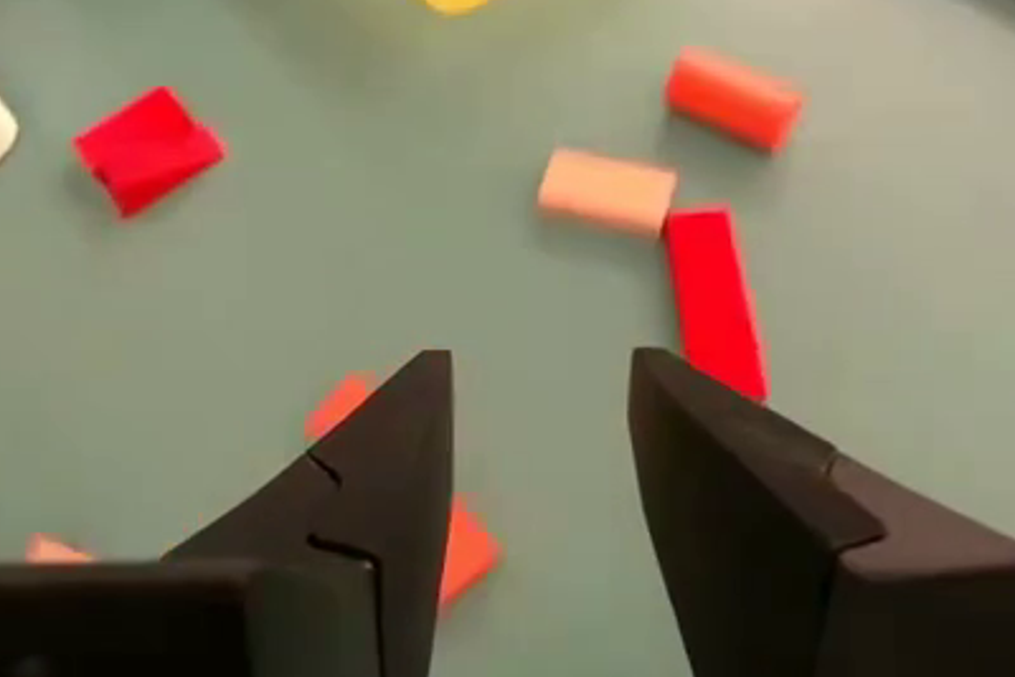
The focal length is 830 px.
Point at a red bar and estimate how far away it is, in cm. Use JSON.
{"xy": [699, 232], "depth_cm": 37.6}
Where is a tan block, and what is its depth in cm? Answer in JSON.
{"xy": [602, 191], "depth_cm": 39.5}
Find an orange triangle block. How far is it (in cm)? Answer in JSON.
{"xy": [473, 546], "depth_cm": 32.4}
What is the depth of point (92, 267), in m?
0.433
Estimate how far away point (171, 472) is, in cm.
37.0
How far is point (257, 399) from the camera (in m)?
0.382
